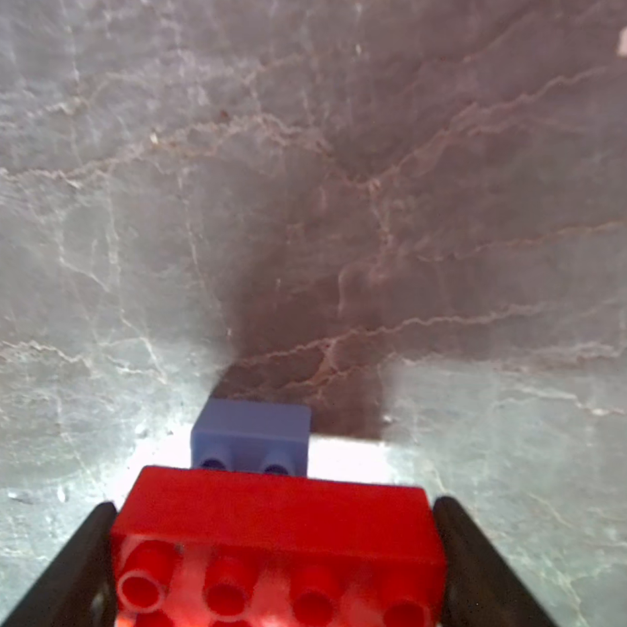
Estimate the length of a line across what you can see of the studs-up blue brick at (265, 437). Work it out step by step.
Physical size ≈ 3.1 cm
Edge pixels: (191, 432), (308, 441)
Apparent size = sqrt((308 - 191)^2 + (441 - 432)^2) = 117 px
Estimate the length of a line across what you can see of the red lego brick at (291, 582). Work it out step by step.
Physical size ≈ 6.0 cm
Edge pixels: (114, 570), (442, 594)
Apparent size = sqrt((442 - 114)^2 + (594 - 570)^2) = 329 px
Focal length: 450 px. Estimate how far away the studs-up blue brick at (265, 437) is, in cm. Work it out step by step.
Depth = focal length * physical size / apparent size = 450 * 3.1 / 117 = 11.9 cm
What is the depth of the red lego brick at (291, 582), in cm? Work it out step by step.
Depth = focal length * physical size / apparent size = 450 * 6.0 / 329 = 8.2 cm
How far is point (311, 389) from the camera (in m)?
0.134
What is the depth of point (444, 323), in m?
0.127
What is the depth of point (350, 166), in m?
0.123
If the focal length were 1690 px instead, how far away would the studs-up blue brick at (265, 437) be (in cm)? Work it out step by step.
Depth = focal length * physical size / apparent size = 1690 * 3.1 / 117 = 44.8 cm
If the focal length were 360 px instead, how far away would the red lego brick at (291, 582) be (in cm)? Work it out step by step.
Depth = focal length * physical size / apparent size = 360 * 6.0 / 329 = 6.6 cm
